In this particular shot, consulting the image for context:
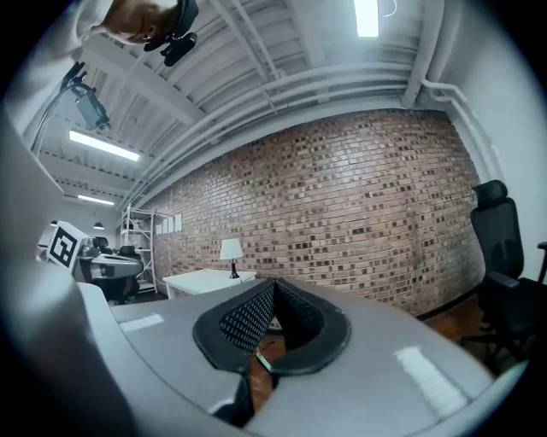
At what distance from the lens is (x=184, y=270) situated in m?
1.726

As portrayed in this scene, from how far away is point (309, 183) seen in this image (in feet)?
4.025

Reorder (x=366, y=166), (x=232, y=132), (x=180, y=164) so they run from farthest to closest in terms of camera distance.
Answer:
(x=180, y=164) → (x=232, y=132) → (x=366, y=166)

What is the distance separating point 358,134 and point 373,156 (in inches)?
12.08

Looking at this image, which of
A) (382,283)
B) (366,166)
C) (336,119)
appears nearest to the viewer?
(382,283)

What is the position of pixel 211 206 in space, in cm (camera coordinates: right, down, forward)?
(-88.3, -13.7, 164.8)

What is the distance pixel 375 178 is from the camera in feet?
3.311

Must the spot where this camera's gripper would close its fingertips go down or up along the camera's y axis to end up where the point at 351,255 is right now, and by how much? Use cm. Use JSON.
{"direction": "down", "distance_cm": 28.4}

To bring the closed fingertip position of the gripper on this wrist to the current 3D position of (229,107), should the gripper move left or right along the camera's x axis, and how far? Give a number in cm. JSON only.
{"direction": "left", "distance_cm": 52.0}

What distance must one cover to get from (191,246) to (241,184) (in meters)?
1.212

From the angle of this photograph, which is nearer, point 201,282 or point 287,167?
point 201,282

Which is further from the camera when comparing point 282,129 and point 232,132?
point 232,132

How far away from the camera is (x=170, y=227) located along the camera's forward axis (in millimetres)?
2002

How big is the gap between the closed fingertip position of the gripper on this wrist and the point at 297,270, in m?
1.162

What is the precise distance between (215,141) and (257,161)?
0.942 metres

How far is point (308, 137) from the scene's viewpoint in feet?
4.260

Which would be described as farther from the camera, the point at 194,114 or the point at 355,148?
the point at 194,114

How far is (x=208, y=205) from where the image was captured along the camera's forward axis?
168.0cm

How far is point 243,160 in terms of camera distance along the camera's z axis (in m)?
1.570

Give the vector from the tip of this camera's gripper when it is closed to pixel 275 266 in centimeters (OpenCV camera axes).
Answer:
(-0.1, 44.1, 112.7)

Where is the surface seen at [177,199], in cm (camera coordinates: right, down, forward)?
(-182.0, -32.7, 202.6)

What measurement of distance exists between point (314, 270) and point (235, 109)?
2210mm

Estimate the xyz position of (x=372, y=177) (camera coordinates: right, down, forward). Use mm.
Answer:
(896, -367, 1022)

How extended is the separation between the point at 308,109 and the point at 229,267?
7.208 ft

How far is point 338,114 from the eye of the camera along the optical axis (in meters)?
1.207

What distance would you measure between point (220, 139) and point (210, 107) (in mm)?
509

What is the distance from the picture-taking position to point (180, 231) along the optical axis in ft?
6.097
